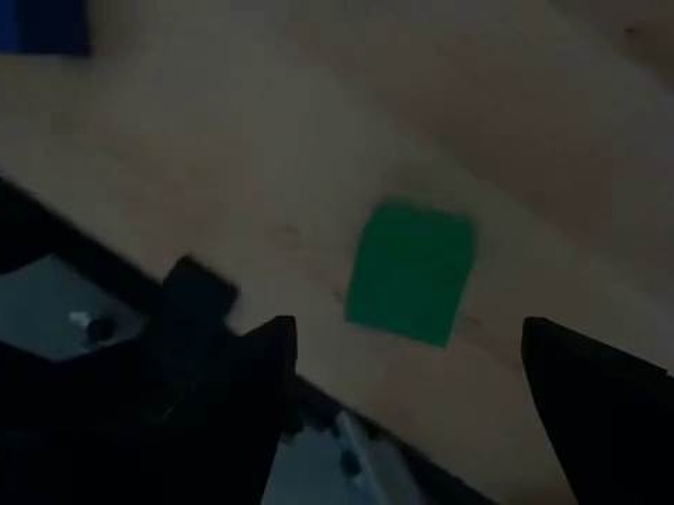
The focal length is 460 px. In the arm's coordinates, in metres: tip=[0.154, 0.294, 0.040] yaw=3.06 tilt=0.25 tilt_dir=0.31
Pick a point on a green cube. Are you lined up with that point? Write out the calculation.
Green cube: at (416, 246)
Going straight down, the gripper lands at: (419, 310)
Gap right in the image ≈ -0.001 m
Gap up in the image ≈ 0.017 m
Image right, in the arm's axes = (cos(yaw), sin(yaw)) = (cos(3.06), sin(3.06)) = (-0.997, 0.082)
Image up, in the arm's axes = (-sin(yaw), cos(yaw)) = (-0.082, -0.997)
Move = gap right × image right + gap up × image up = -0.001 × (-0.997, 0.082) + 0.017 × (-0.082, -0.997) = (0.000, -0.017) m
Target = tip + move = (0.154, 0.294) + (0.000, -0.017) = (0.154, 0.277) m
Distance to move = √(0.000² + (-0.017)²) = 0.017 m
Lined up (within 0.02 m)? 0.017 < 0.02, so yes
